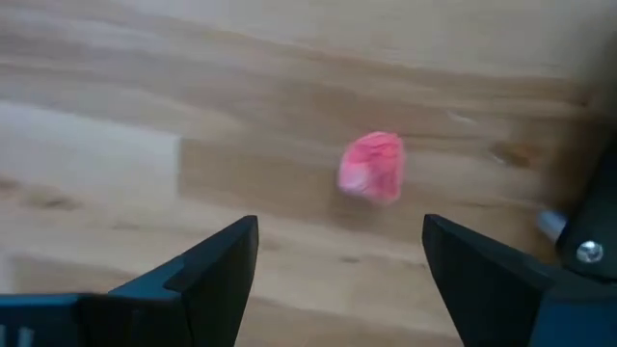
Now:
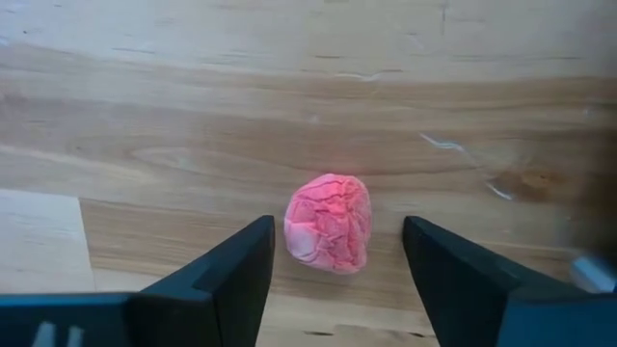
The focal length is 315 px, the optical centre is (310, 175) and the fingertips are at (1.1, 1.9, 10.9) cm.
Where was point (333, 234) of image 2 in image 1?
[382, 171]
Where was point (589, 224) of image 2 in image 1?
[555, 186]
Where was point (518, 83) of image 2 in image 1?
[517, 80]
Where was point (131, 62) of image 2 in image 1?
[241, 34]
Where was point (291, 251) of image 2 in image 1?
[346, 183]
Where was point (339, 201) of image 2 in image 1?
[389, 148]
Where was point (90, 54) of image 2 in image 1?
[210, 25]
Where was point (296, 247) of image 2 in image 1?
[352, 180]
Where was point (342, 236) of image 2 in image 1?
[388, 173]
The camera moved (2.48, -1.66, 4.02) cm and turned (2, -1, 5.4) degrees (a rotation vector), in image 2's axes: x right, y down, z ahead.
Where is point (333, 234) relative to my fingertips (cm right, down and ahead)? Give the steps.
In image 1: (382, 171)
Lens distortion: small
Without the rotation = (382, 171) rotated by (-2, 1, -5.4) degrees = (388, 175)
Disparity in y = 175 - 234 = -59 px
Pixels from centre = 175 - 175 = 0 px
Depth = (focal length * move down - pixels from centre * move ahead) / disparity = (315 * (-1.66) - 0 * 4.02) / (-59) = (-522.9 - 0) / (-59) = -522.9 / (-59) = 8.9 cm
Right of the camera = (x - centre x) * depth / focal length = (333 - 310) * 8.9 / 315 = 0.6 cm
Down from the camera = (y - centre y) * depth / focal length = (234 - 175) * 8.9 / 315 = 1.7 cm
Offset = (right, down, depth) - fingertips = (0.6, 1.7, 8.9) - (1.1, 1.9, 10.9) = (-0.5, -0.2, -2.0) cm
Between the fingers? yes
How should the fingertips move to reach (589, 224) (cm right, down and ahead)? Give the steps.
In image 1: (555, 186)
Lens distortion: small
Without the rotation = (555, 186) rotated by (-2, 1, -5.4) degrees = (565, 174)
Disparity in y = 174 - 224 = -50 px
Pixels from centre = 174 - 175 = -1 px
Depth = (focal length * move down - pixels from centre * move ahead) / disparity = (315 * (-1.66) - (-1) * 4.02) / (-50) = (-522.9 - (-4.02)) / (-50) = -518.88 / (-50) = 10.4 cm
Right of the camera = (x - centre x) * depth / focal length = (589 - 310) * 10.4 / 315 = 9.2 cm
Down from the camera = (y - centre y) * depth / focal length = (224 - 175) * 10.4 / 315 = 1.6 cm
Offset = (right, down, depth) - fingertips = (9.2, 1.6, 10.4) - (1.1, 1.9, 10.9) = (8.1, -0.3, -0.5) cm
Between the fingers? no
